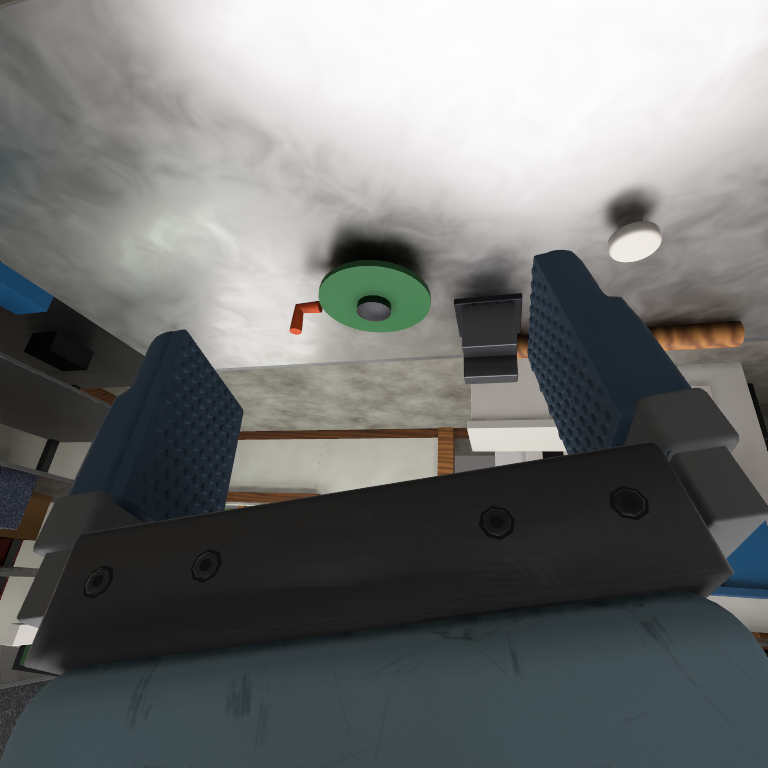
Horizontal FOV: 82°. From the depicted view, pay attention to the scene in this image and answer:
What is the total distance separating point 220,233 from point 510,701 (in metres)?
0.56

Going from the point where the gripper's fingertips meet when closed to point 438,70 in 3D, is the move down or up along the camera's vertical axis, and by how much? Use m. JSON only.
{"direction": "up", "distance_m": 0.230}

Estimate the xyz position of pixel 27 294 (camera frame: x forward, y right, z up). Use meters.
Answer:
(1.885, -1.533, 0.385)

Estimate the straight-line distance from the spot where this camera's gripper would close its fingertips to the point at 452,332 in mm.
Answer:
567

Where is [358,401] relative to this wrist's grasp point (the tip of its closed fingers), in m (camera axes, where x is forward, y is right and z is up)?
(3.248, -0.192, -0.147)

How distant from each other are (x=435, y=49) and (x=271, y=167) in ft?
0.61

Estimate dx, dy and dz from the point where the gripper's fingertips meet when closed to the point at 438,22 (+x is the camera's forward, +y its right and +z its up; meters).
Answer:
(0.179, 0.043, 0.243)

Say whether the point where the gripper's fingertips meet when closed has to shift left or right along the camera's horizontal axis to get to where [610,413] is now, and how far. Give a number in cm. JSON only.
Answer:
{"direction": "right", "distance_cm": 4.7}

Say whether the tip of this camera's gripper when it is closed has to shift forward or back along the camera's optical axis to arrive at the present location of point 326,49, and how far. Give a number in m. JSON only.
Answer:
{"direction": "forward", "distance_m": 0.199}

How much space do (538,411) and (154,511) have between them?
2127 mm

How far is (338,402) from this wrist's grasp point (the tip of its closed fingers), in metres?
3.32

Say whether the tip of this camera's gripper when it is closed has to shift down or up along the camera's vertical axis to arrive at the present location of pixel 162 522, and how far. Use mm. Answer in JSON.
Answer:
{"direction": "down", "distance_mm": 35}

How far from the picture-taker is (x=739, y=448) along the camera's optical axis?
227.1 centimetres

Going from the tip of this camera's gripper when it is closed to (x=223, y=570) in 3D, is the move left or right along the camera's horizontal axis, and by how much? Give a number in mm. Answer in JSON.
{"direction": "left", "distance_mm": 19}

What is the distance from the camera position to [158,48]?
33.7 cm

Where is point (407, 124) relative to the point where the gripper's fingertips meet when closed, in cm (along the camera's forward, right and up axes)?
(24.9, 2.5, 21.2)

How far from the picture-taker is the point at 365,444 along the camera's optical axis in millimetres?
3918

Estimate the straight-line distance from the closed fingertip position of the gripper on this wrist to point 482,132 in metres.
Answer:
0.34

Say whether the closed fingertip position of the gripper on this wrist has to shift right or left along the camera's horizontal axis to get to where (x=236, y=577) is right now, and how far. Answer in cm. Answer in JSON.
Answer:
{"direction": "left", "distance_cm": 1.7}

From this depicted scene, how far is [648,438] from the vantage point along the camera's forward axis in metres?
0.07
